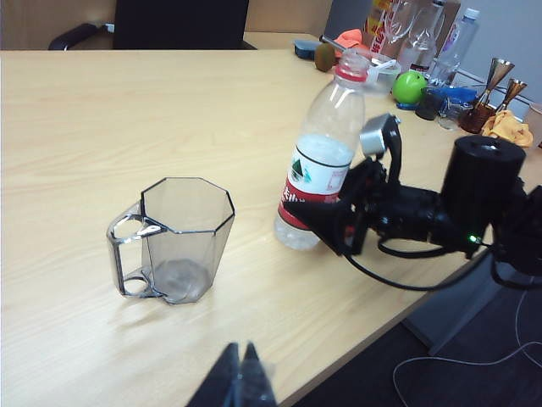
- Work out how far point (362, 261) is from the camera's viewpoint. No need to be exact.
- Approximately 19 inches
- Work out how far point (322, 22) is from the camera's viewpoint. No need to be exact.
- Approximately 83 inches
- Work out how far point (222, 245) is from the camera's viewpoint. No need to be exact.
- Approximately 14 inches
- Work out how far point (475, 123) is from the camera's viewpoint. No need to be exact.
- Approximately 37 inches
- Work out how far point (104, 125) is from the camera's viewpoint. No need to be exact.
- Approximately 24 inches
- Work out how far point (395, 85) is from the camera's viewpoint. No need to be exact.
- Approximately 39 inches
